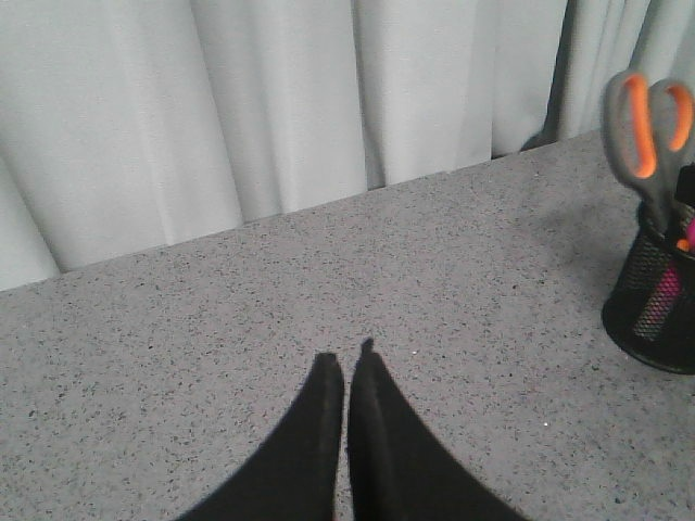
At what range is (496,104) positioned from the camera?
1.924 ft

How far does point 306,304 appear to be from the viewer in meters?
0.417

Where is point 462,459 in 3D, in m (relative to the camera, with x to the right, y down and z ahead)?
(0.067, 0.130, 0.318)

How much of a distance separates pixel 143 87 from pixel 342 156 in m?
0.194

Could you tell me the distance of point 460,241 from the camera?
1.556 feet

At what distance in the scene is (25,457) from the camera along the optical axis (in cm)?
32.2

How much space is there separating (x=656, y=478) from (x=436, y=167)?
338mm

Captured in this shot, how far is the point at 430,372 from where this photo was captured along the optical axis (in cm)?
36.6

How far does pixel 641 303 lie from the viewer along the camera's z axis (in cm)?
35.6

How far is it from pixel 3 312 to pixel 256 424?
0.229 meters

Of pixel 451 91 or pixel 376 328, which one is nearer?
pixel 376 328

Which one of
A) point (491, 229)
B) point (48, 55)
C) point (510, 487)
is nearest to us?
point (510, 487)

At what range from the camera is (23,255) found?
0.426m

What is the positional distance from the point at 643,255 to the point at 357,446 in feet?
1.010

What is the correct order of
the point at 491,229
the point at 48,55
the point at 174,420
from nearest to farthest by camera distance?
the point at 174,420, the point at 48,55, the point at 491,229

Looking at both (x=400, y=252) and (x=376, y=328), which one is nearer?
(x=376, y=328)

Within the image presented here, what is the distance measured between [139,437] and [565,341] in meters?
0.292

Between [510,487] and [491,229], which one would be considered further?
[491,229]

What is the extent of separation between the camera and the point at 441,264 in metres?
0.452

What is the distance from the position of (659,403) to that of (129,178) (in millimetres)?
413

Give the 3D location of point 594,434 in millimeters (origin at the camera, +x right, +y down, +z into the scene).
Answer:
(149, 119, 328)

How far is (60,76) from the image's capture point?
37.9cm

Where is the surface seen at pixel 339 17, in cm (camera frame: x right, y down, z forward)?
(-0.7, -17.5, 42.7)
